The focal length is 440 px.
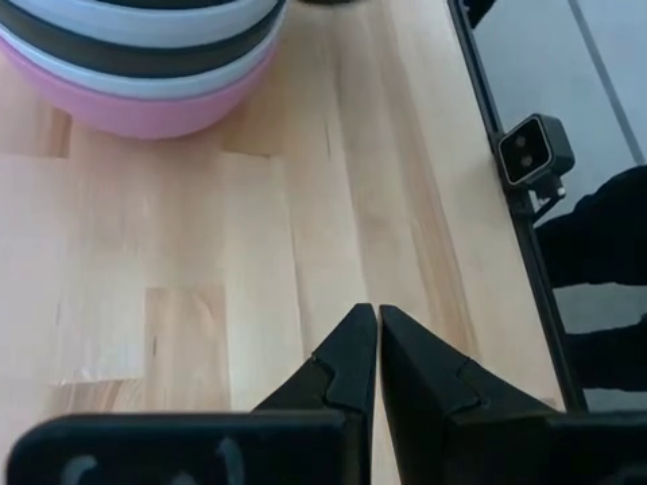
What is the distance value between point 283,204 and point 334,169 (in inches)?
1.98

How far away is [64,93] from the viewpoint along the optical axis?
0.689 feet

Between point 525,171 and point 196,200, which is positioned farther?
point 525,171

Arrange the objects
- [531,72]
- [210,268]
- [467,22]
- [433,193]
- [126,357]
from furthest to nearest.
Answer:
[531,72]
[467,22]
[433,193]
[210,268]
[126,357]

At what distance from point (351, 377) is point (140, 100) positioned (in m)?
0.19

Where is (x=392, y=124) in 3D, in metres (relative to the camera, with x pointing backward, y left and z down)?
(-0.351, -0.056, -0.095)

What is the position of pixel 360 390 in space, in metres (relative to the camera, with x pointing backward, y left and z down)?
(-0.063, -0.005, 0.021)

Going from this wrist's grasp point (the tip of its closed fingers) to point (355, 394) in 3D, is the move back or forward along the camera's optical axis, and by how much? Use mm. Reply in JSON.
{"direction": "back", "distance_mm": 47}

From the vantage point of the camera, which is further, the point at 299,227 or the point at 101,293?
the point at 299,227

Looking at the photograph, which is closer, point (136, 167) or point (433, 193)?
point (136, 167)

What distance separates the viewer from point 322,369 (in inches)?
2.74

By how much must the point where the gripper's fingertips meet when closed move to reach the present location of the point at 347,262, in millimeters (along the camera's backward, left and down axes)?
(-183, -2, -7)

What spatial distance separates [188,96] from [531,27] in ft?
6.90

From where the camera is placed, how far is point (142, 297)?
243 mm

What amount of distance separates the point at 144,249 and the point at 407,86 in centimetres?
25.3

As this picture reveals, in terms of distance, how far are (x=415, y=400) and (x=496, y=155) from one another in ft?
1.11

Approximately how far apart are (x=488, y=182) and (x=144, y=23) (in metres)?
0.28

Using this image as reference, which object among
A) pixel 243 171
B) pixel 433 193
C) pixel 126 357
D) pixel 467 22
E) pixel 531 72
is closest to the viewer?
pixel 126 357

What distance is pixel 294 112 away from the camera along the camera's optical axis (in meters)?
0.32

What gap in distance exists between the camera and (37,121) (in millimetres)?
261

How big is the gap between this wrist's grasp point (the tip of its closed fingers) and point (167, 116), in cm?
16.8

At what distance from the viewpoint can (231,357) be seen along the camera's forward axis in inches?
9.70

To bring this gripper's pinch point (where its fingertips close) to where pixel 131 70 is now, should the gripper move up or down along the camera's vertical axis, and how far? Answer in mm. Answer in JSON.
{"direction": "up", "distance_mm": 94}

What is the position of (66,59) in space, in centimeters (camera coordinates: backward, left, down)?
(-18.7, 10.8, -7.7)

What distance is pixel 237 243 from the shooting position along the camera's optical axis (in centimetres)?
27.3

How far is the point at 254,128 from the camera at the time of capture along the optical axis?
30.8cm

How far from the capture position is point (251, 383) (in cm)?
24.4
